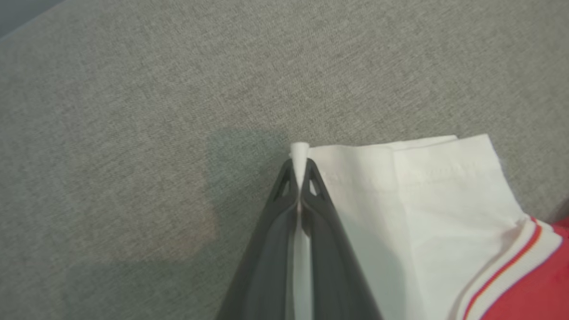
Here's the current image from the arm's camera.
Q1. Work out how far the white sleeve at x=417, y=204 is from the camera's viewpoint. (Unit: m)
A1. 0.110 m.

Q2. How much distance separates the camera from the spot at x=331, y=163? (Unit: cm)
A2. 11.2 cm.

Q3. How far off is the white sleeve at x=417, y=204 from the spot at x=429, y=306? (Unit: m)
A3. 0.048 m.

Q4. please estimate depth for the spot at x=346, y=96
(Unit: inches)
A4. 4.5 in.

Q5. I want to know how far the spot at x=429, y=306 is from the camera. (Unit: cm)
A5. 10.7 cm.

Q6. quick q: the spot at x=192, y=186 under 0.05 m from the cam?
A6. No.

